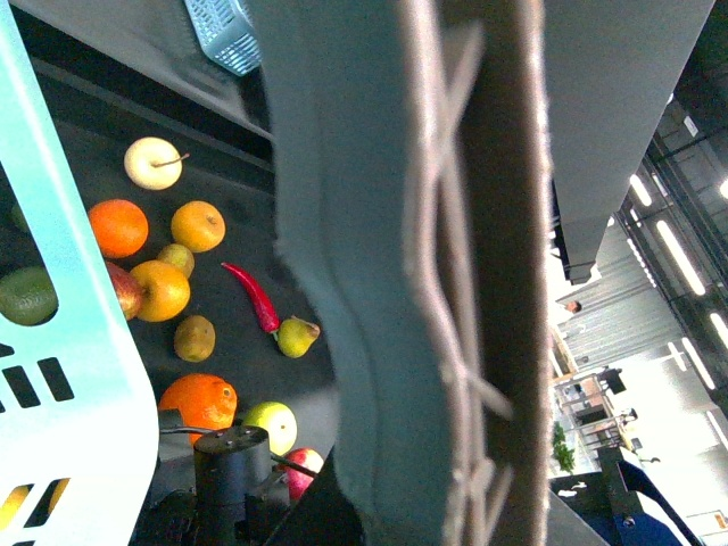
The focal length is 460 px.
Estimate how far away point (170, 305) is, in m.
0.58
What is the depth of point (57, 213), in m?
0.18
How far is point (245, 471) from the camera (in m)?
0.07
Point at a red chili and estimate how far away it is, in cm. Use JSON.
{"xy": [253, 297], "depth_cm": 80.6}
